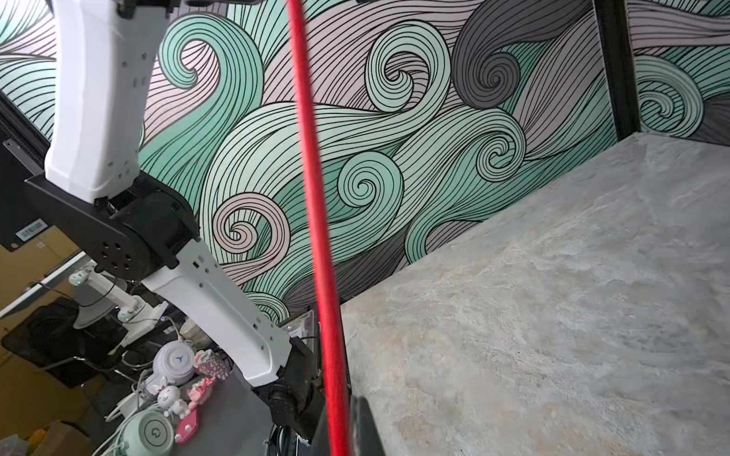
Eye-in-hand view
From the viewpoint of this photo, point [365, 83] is 24.4 in away.
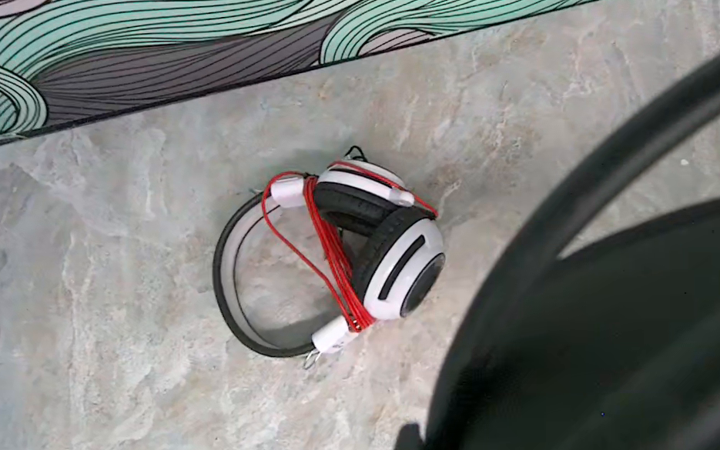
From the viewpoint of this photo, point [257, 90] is 26.1 in away.
